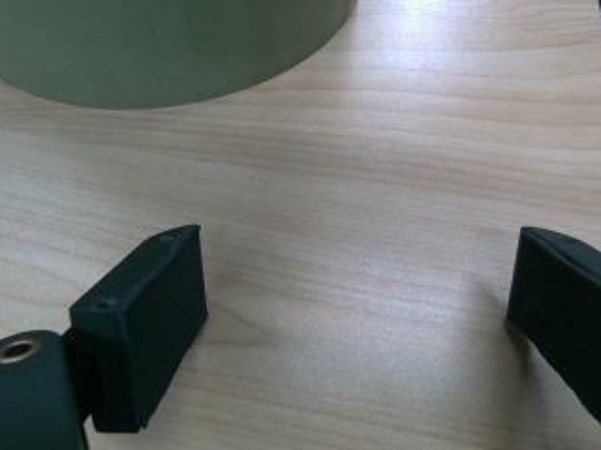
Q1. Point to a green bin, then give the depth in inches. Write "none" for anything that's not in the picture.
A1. <143, 47>, 4.8 inches

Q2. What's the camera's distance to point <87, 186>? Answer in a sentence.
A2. I'd estimate 5.0 inches.

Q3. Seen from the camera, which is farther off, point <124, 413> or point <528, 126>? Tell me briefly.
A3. Point <528, 126>, I'd say.

